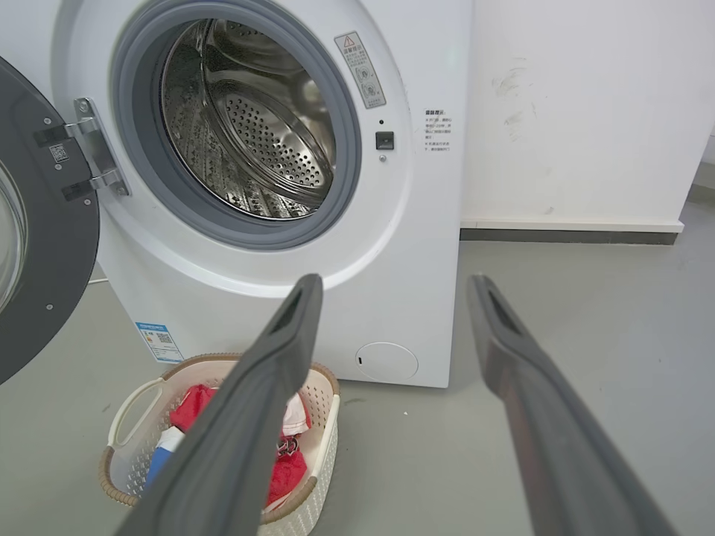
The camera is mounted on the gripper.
Prompt: how far apart pixel <707, 359> and pixel <0, 43>
[inches] Roughly is fine. Format: JSON
Response: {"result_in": 51}

Prompt: Pixel <253, 313> — depth in inches? Roughly is fine. Format: JSON
Response: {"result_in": 26}

Prompt: how far apart pixel <392, 64> and pixel <645, 444>
[inches] Roughly is fine. Format: JSON
Response: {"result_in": 28}

Prompt: Which of these two is further from the camera: pixel <645, 444>, pixel <0, 43>? Format: JSON
Response: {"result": "pixel <645, 444>"}

Prompt: the depth at pixel <133, 310> in inches? Roughly is fine. Format: JSON
Response: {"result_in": 28}

Prompt: Can you tell how far pixel <392, 64> is from the camera in inches? Roughly is fine. Format: JSON
Response: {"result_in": 16}

